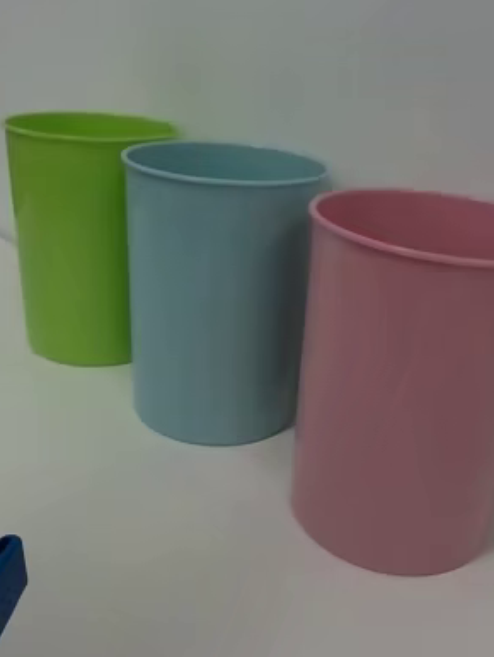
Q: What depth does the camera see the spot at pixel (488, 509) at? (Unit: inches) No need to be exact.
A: About 17 inches
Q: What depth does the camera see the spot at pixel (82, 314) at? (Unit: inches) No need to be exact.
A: About 26 inches
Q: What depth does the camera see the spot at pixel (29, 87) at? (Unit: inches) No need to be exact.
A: About 34 inches
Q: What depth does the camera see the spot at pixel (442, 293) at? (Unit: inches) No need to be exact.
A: About 14 inches
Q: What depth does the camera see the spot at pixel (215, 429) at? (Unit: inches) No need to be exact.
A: About 22 inches
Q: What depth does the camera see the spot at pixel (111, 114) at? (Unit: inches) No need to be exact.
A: About 29 inches
